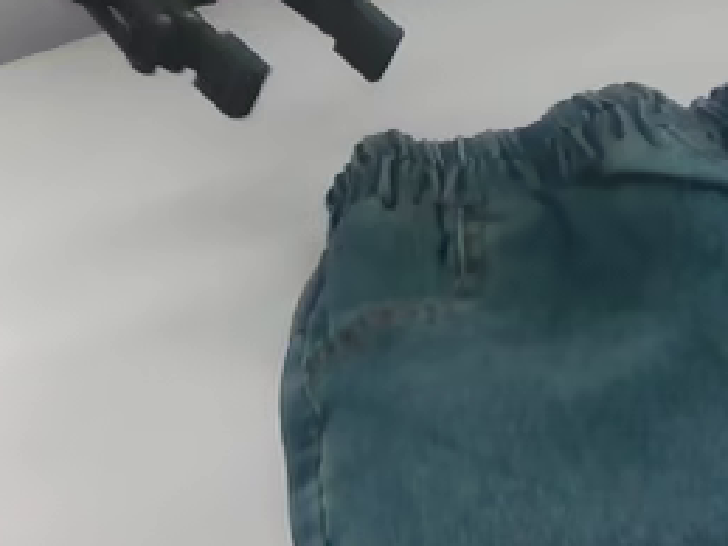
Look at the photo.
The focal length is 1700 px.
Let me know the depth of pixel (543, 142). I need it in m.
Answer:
0.612
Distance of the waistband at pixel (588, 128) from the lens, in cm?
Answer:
60.8
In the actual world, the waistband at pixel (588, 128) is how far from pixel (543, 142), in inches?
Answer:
0.7
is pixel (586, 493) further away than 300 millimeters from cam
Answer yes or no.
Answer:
yes
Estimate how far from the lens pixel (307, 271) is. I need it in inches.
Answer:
24.0
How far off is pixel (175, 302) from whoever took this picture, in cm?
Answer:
62.1
